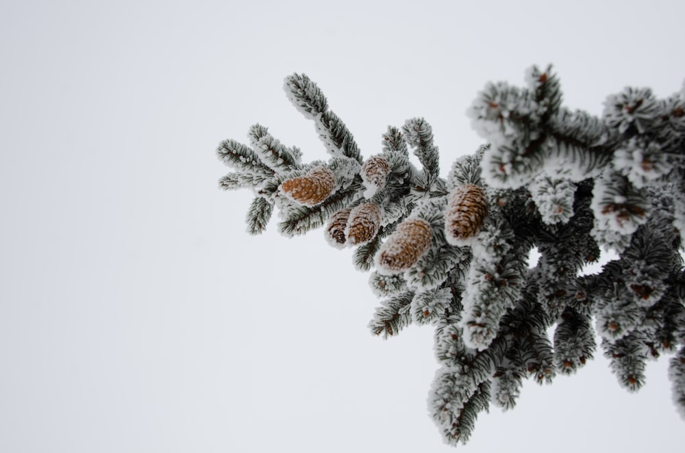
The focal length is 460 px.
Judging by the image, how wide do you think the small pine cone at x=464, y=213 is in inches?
1.3
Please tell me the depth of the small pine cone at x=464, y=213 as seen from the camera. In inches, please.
14.9
